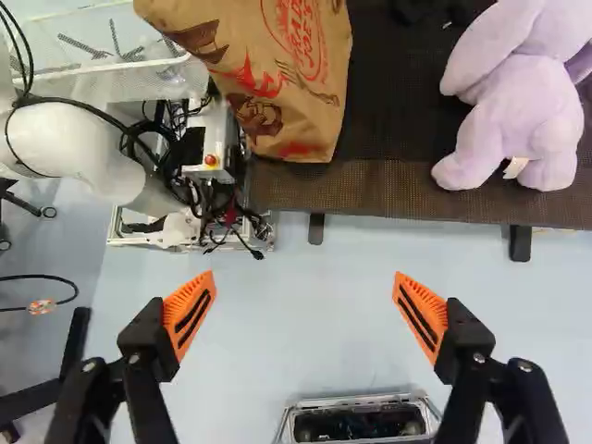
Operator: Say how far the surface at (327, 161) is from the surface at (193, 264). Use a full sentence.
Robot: The distance of the surface at (327, 161) from the surface at (193, 264) is about 94.0 centimetres.
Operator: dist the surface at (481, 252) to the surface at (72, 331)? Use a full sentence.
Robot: The 3D distance between the surface at (481, 252) and the surface at (72, 331) comes to 199.2 centimetres.
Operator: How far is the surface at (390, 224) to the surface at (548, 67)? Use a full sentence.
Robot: A straight line from the surface at (390, 224) to the surface at (548, 67) would be 76.8 centimetres long.
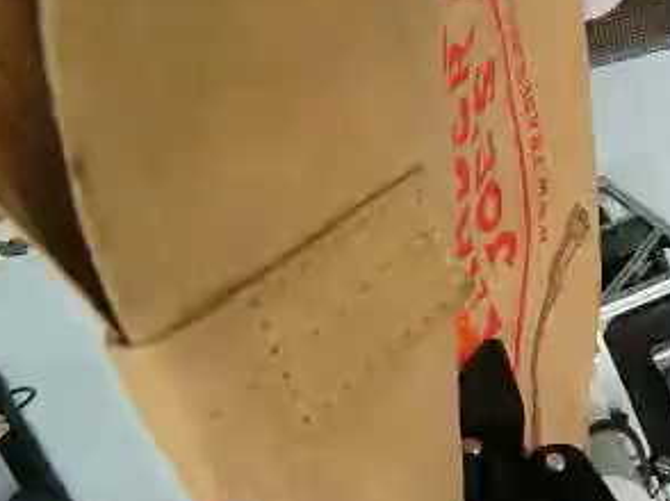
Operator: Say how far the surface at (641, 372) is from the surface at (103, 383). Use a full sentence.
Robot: The distance of the surface at (641, 372) from the surface at (103, 383) is about 130.6 centimetres.
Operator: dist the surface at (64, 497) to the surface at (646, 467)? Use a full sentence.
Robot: The 3D distance between the surface at (64, 497) and the surface at (646, 467) comes to 155.0 centimetres.
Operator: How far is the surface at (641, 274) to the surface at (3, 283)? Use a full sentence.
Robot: A straight line from the surface at (641, 274) to the surface at (3, 283) would be 143.3 centimetres long.
